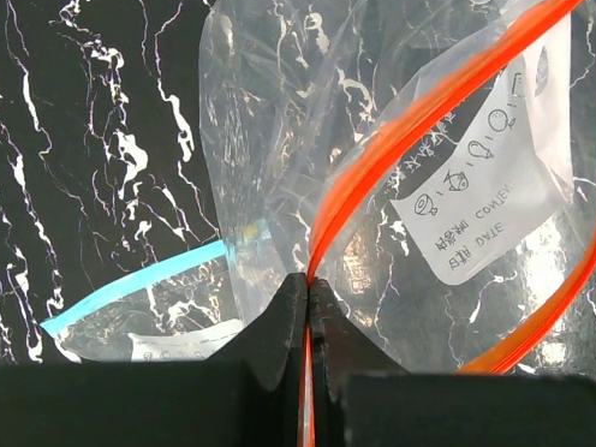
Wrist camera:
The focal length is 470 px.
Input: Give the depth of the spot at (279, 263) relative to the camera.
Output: about 37.3 cm
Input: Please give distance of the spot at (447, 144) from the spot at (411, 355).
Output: about 16.1 cm
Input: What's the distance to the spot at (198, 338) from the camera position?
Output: about 41.2 cm
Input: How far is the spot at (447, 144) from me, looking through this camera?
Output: about 31.4 cm
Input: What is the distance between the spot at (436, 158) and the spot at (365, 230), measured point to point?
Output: about 7.3 cm
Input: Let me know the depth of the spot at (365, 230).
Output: about 34.6 cm
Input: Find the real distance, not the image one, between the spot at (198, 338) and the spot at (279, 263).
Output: about 10.6 cm
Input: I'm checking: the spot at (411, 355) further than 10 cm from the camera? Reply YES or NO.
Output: YES
